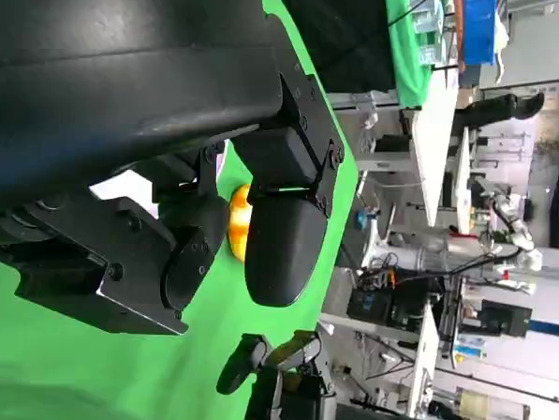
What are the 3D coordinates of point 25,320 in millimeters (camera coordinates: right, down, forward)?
(-194, 85, 283)

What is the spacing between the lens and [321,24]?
92.7cm

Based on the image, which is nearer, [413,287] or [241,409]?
[241,409]

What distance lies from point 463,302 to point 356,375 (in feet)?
3.757

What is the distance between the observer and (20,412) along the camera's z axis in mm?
293

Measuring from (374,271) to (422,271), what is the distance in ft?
1.254

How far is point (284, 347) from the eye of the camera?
32.4 cm

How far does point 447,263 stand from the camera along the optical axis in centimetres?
274.3

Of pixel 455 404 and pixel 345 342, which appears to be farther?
pixel 345 342

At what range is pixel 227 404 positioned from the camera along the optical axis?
49.0 cm

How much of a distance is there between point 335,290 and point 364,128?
129.7cm

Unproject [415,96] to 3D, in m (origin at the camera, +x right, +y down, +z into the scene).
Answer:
(0.371, -0.313, 1.001)

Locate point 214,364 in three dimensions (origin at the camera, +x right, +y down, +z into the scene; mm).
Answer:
(-82, 197, 468)

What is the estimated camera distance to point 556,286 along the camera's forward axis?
8.049ft

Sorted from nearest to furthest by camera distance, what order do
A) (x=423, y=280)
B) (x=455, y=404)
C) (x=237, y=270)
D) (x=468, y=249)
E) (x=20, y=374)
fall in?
(x=20, y=374) → (x=237, y=270) → (x=455, y=404) → (x=468, y=249) → (x=423, y=280)

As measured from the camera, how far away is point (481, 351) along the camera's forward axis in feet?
10.045

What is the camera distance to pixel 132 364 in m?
0.365

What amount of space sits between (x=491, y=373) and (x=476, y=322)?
43.2 cm

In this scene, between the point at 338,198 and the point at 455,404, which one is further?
the point at 455,404

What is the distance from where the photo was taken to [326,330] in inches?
98.36

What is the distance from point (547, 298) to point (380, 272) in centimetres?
151.1

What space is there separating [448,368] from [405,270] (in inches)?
41.27

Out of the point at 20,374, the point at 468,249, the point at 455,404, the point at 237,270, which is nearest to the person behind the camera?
the point at 20,374
